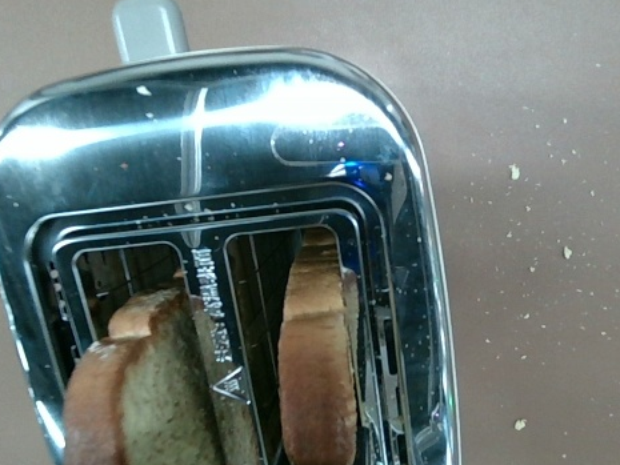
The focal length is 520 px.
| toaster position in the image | (234, 111) |
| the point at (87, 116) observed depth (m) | 0.165 |
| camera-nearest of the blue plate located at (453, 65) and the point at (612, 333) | blue plate not visible |
